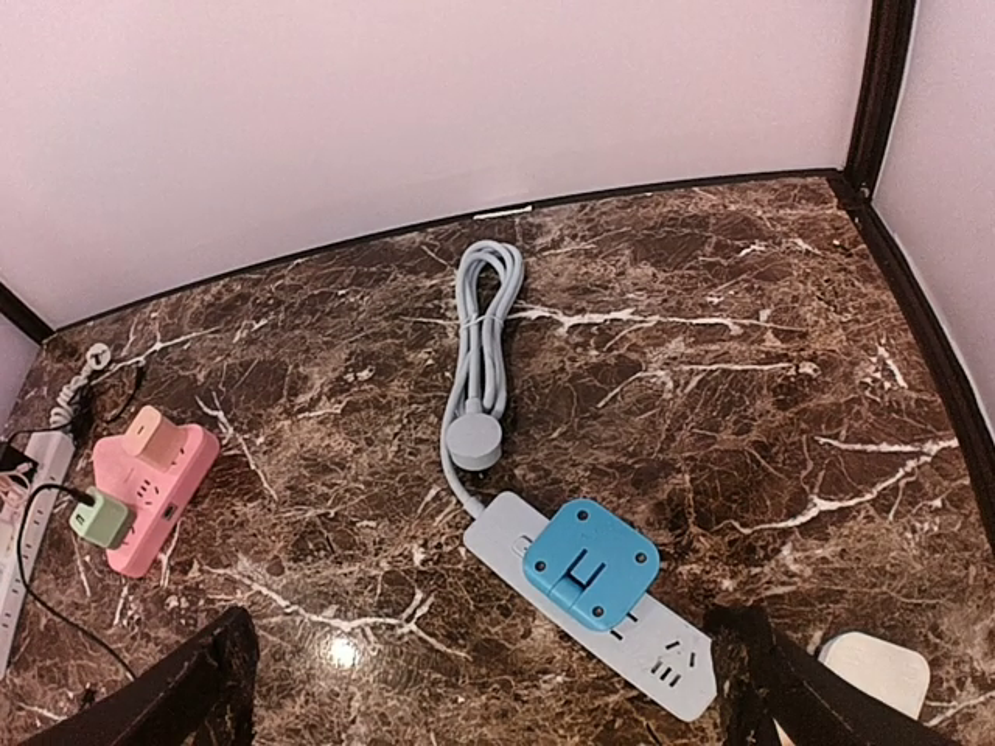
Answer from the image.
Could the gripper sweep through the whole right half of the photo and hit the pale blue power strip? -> yes
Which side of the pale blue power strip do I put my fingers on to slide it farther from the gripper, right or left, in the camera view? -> left
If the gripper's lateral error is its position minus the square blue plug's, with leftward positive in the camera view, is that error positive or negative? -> positive
